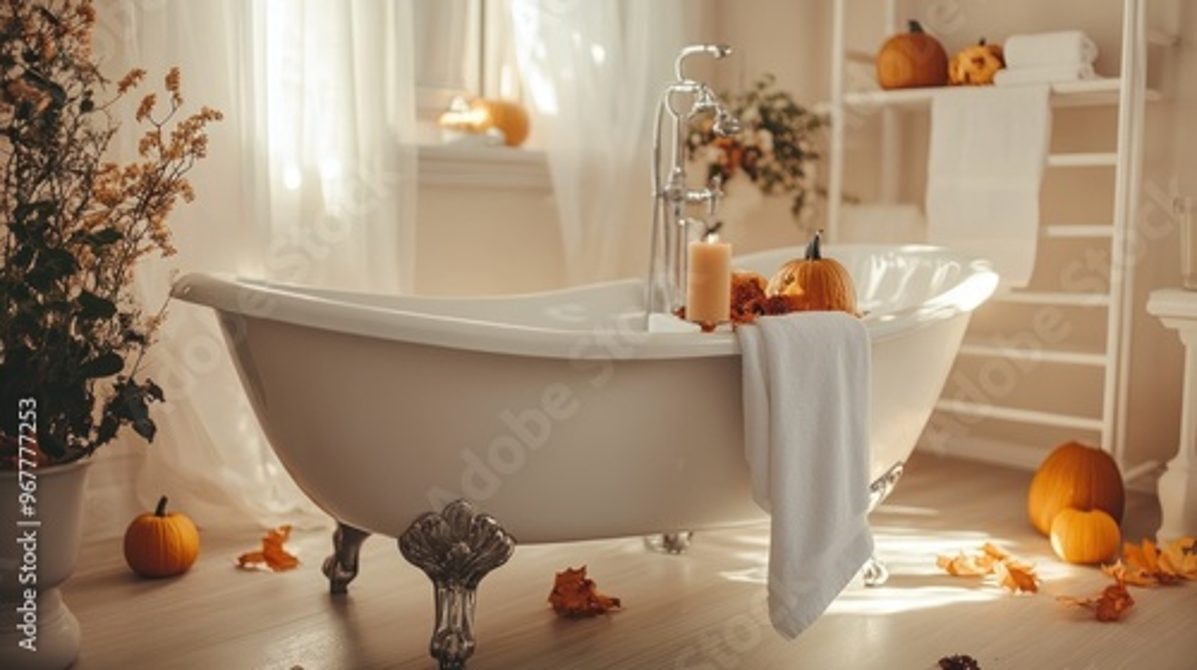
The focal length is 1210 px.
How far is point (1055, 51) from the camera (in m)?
3.201
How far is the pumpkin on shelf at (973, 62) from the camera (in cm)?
337.1
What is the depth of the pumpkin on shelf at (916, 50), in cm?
350.6
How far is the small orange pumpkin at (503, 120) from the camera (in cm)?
350.0
